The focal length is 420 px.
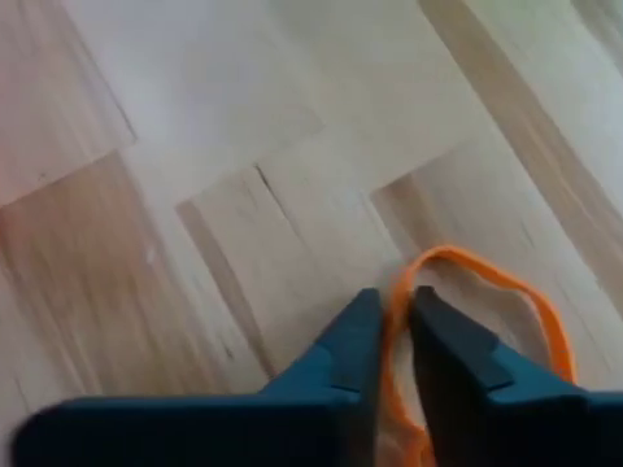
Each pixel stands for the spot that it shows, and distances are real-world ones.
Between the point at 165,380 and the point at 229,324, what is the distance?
0.064ft

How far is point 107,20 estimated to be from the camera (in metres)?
0.119

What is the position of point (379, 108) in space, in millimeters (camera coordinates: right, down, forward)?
(19, -34, 114)

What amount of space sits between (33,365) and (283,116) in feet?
0.280

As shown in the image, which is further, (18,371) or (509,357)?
(18,371)

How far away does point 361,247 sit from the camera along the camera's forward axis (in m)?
0.109

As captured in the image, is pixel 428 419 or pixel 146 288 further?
pixel 146 288

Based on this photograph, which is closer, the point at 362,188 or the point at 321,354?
the point at 321,354

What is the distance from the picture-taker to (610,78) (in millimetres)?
115

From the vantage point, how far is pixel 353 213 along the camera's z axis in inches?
4.34

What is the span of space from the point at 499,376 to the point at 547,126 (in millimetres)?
84

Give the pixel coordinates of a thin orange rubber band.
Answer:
(508, 278)

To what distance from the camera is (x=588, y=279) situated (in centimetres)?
10.6

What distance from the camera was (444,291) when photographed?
0.107 meters

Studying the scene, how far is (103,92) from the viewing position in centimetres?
11.6

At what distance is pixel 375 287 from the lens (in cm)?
10.7

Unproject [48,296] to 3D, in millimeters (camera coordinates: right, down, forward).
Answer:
(-63, 15, 109)

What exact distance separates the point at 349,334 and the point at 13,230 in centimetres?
8.9
